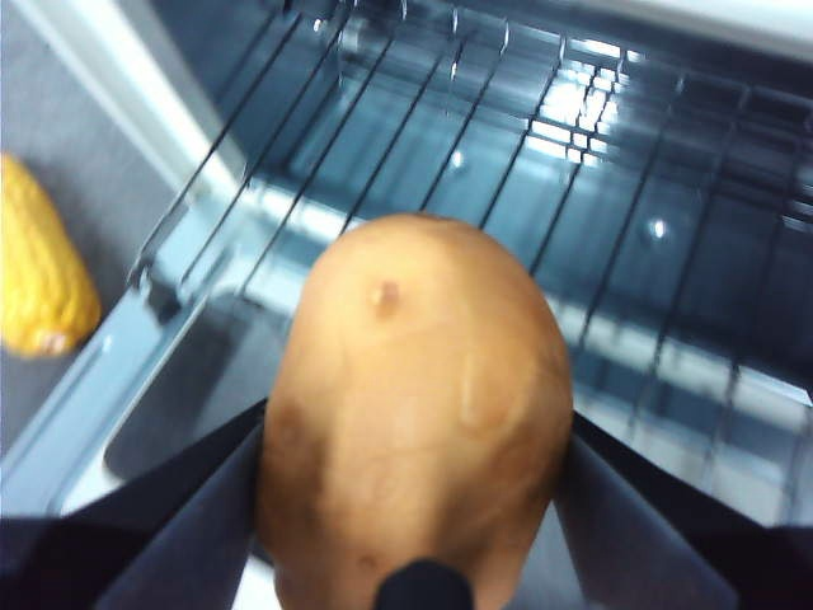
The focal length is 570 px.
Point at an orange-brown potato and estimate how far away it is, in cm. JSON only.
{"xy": [413, 407], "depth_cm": 8.6}
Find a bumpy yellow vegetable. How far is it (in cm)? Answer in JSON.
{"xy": [38, 272], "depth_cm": 26.7}
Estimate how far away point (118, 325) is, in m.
0.243
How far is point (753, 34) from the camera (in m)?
0.138
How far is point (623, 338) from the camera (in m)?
0.206
